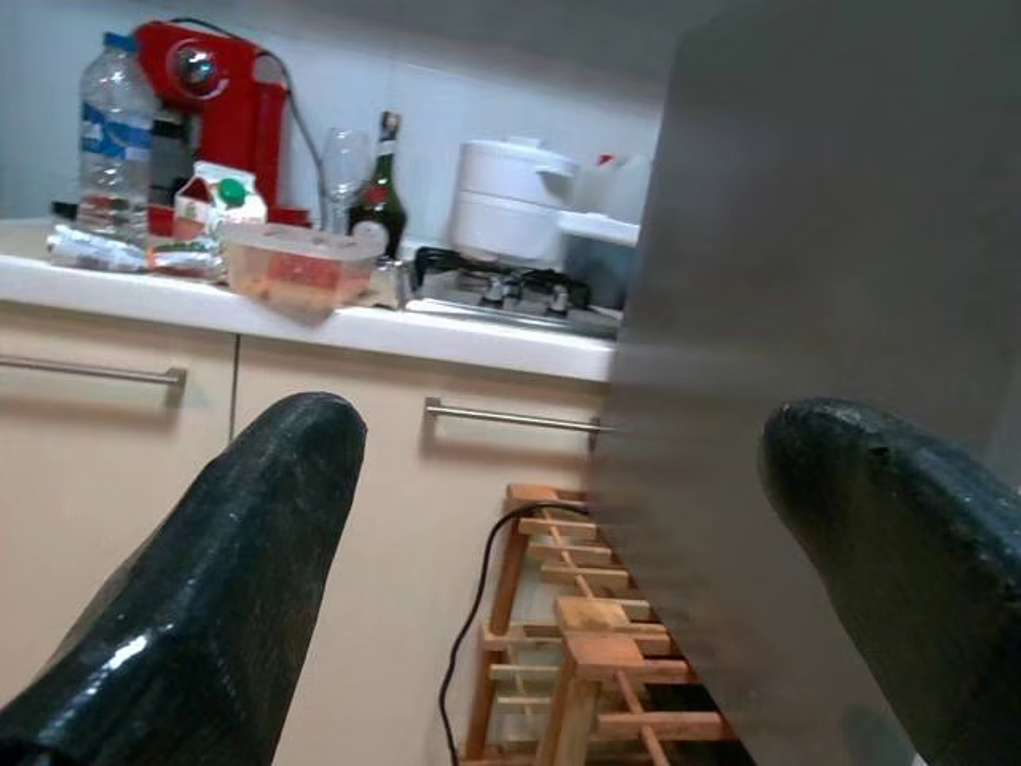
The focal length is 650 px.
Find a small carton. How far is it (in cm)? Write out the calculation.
Position in the image: (220, 192)
Opposite edges: (174, 204), (255, 189)
Span in the image = sqrt((255 - 174)**2 + (204 - 189)**2) = 82 px
Actual span ~ 8.3 cm
Depth = focal length * actual span / span in the image = 650 * 8.3 / 82 = 65.8 cm
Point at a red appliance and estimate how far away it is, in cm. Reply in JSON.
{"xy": [214, 99], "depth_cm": 85.2}
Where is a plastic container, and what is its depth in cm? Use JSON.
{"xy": [118, 102], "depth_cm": 62.6}
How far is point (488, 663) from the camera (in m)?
0.731
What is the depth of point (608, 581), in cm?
54.7
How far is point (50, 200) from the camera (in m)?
1.021
